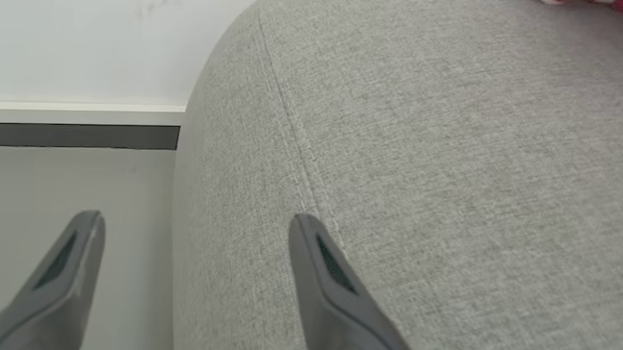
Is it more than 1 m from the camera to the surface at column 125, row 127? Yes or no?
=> no
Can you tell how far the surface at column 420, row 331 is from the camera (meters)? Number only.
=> 0.129
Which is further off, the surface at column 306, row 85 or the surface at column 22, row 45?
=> surface at column 22, row 45
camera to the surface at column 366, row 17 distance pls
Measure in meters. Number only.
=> 0.243
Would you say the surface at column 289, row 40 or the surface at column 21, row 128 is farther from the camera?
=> surface at column 21, row 128
